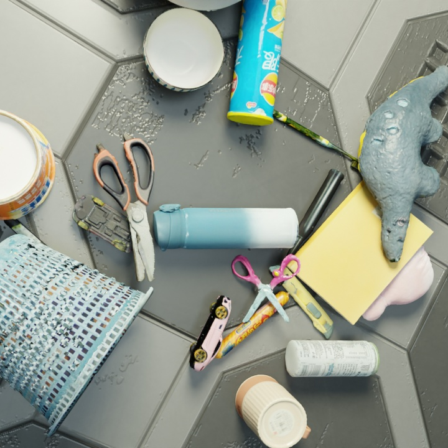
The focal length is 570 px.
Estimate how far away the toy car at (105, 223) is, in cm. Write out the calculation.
Edges: (73, 207), (131, 241)
Real span across the line of sight ~ 9.8 cm
Span in the image = sqrt((131 - 73)**2 + (241 - 207)**2) = 67 px
Depth = focal length * real span / span in the image = 570 * 9.8 / 67 = 83.4 cm
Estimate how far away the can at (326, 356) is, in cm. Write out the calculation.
Edges: (284, 358), (379, 358)
Real span across the line of sight ~ 15.5 cm
Span in the image = 379 - 284 = 95 px
Depth = focal length * real span / span in the image = 570 * 15.5 / 95 = 93.0 cm
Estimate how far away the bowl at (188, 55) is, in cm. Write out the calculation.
Edges: (183, 7), (183, 92)
Real span across the line of sight ~ 12.3 cm
Span in the image = 92 - 7 = 85 px
Depth = focal length * real span / span in the image = 570 * 12.3 / 85 = 82.5 cm
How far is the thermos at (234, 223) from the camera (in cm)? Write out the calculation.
Edges: (154, 226), (298, 226)
Real span across the line of sight ~ 21.9 cm
Span in the image = 298 - 154 = 144 px
Depth = focal length * real span / span in the image = 570 * 21.9 / 144 = 86.7 cm
